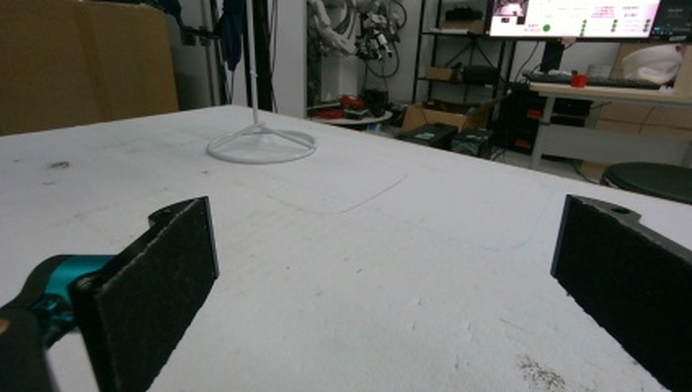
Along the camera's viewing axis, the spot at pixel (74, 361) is 0.15m out.
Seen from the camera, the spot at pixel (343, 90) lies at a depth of 3.21m.
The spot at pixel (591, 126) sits 2.18m from the camera.
